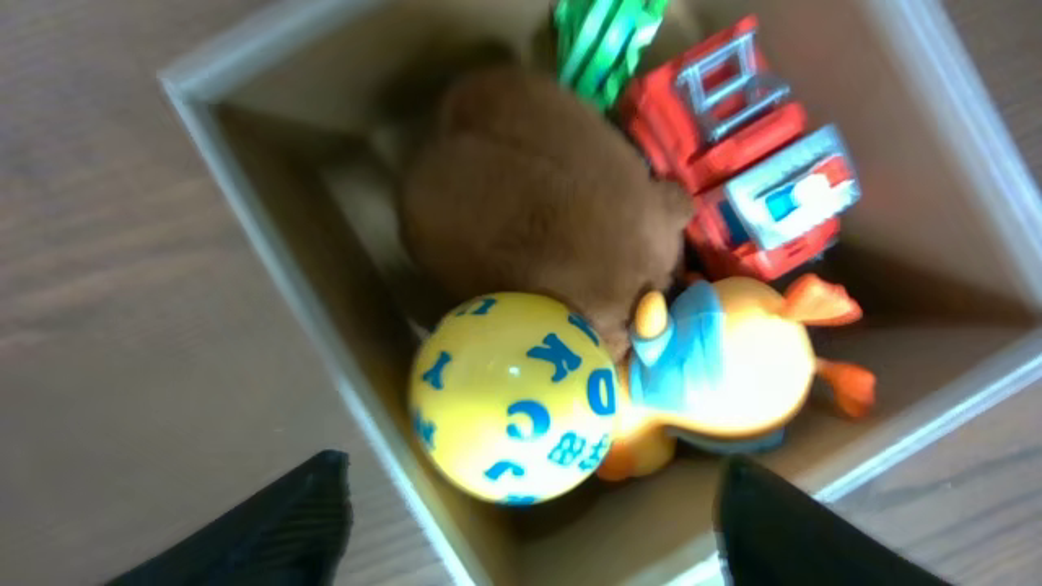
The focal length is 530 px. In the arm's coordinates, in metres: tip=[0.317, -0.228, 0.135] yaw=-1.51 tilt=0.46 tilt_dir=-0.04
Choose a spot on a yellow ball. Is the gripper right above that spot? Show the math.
Yellow ball: at (513, 399)
Going straight down, the gripper lands at: (515, 422)
Gap right in the image: about -0.001 m
Gap up in the image: about 0.005 m
Image right, in the arm's axes = (cos(yaw), sin(yaw)) = (cos(-1.51), sin(-1.51)) = (0.061, -0.998)
Image up, in the arm's axes = (-sin(yaw), cos(yaw)) = (0.998, 0.061)
Move = gap right * image right + gap up * image up = -0.001 * (0.061, -0.998) + 0.005 * (0.998, 0.061) = (0.005, 0.001) m
Target = tip + move = (0.317, -0.228) + (0.005, 0.001) = (0.322, -0.227) m
Distance to move = sqrt(0.005^2 + 0.001^2) = 0.005 m
Lined up (within 0.02 m)? 0.005 < 0.02, so yes
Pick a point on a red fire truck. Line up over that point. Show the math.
Red fire truck: at (749, 148)
Going straight down, the gripper lands at: (515, 422)
Gap right in the image: about 0.077 m
Gap up in the image: about 0.081 m
Image right, in the arm's axes = (cos(yaw), sin(yaw)) = (cos(-1.51), sin(-1.51)) = (0.061, -0.998)
Image up, in the arm's axes = (-sin(yaw), cos(yaw)) = (0.998, 0.061)
Move = gap right * image right + gap up * image up = 0.077 * (0.061, -0.998) + 0.081 * (0.998, 0.061) = (0.086, -0.072) m
Target = tip + move = (0.317, -0.228) + (0.086, -0.072) = (0.403, -0.300) m
Distance to move = sqrt(0.086^2 + (-0.072)^2) = 0.112 m
Lined up to begin with (within 0.02 m)? 0.112 >= 0.02, so no
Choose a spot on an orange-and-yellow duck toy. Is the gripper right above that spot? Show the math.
Orange-and-yellow duck toy: at (733, 367)
Going straight down, the gripper lands at: (515, 422)
Gap right in the image: about 0.068 m
Gap up in the image: about 0.011 m
Image right, in the arm's axes = (cos(yaw), sin(yaw)) = (cos(-1.51), sin(-1.51)) = (0.061, -0.998)
Image up, in the arm's axes = (-sin(yaw), cos(yaw)) = (0.998, 0.061)
Move = gap right * image right + gap up * image up = 0.068 * (0.061, -0.998) + 0.011 * (0.998, 0.061) = (0.015, -0.067) m
Target = tip + move = (0.317, -0.228) + (0.015, -0.067) = (0.332, -0.295) m
Distance to move = sqrt(0.015^2 + (-0.067)^2) = 0.069 m
Lined up (within 0.02 m)? 0.069 >= 0.02, so no
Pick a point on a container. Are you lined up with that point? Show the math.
Container: at (262, 230)
Going straight down, the gripper lands at: (515, 422)
Gap right in the image: about -0.066 m
Gap up in the image: about 0.049 m
Image right, in the arm's axes = (cos(yaw), sin(yaw)) = (cos(-1.51), sin(-1.51)) = (0.061, -0.998)
Image up, in the arm's axes = (-sin(yaw), cos(yaw)) = (0.998, 0.061)
Move = gap right * image right + gap up * image up = -0.066 * (0.061, -0.998) + 0.049 * (0.998, 0.061) = (0.045, 0.069) m
Target = tip + move = (0.317, -0.228) + (0.045, 0.069) = (0.362, -0.159) m
Distance to move = sqrt(0.045^2 + 0.069^2) = 0.082 m
Lined up (within 0.02 m)? 0.082 >= 0.02, so no
